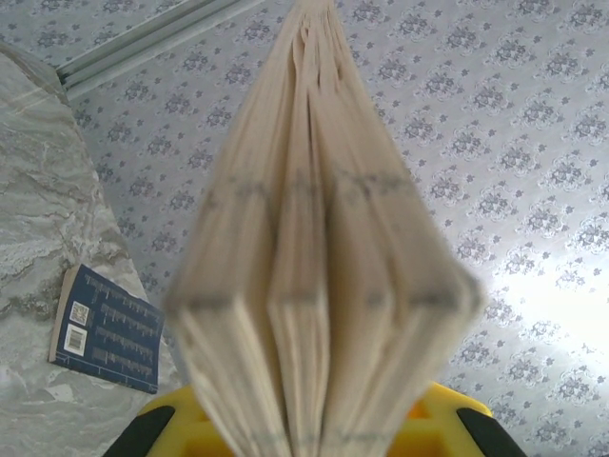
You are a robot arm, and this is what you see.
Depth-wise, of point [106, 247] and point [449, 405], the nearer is point [449, 405].
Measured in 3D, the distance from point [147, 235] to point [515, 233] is 67.8cm.
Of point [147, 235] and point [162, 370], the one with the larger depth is point [147, 235].
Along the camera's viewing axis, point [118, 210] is 72.5cm out.
